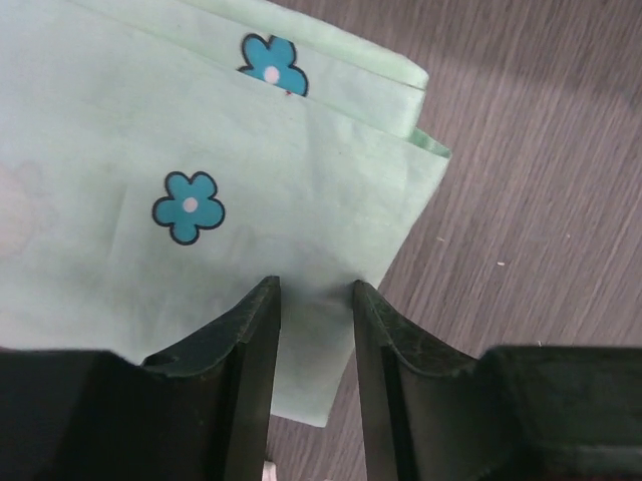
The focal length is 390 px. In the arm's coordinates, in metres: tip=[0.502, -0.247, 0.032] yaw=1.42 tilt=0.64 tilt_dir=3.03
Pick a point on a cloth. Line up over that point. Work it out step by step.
Cloth: pixel (193, 154)
Spot straight below the gripper: (315, 282)
Gap right in the image ≈ -0.043 m
Gap up in the image ≈ 0.049 m
Image right, in the arm's axes = (cos(yaw), sin(yaw)) = (cos(1.42), sin(1.42)) = (0.150, 0.989)
Image up, in the arm's axes = (-sin(yaw), cos(yaw)) = (-0.989, 0.150)
Move = gap right · image right + gap up · image up = -0.043 · (0.150, 0.989) + 0.049 · (-0.989, 0.150) = (-0.055, -0.035) m
New position = tip + move = (0.502, -0.247) + (-0.055, -0.035) = (0.447, -0.282) m
Length of the move = √((-0.055)² + (-0.035)²) = 0.065 m
Already lined up (within 0.02 m)? 0.065 ≥ 0.02, so no
